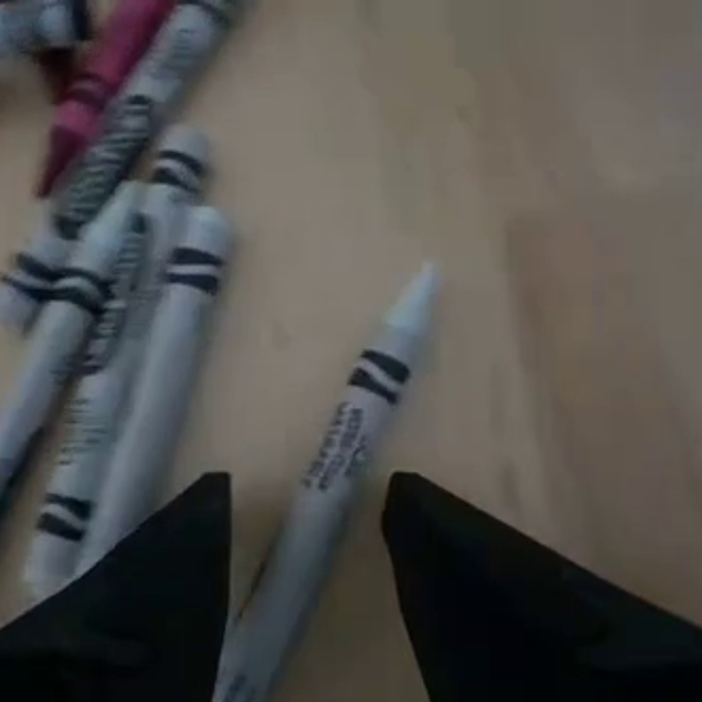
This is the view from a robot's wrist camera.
Along the direction of approach, how far does the crayons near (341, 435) lie ahead of the tips? Answer: It's 0.8 cm.
Could you work out how far sideways the hand needs to shift to line up with the crayons? Answer: Something like 0.4 cm to the right.
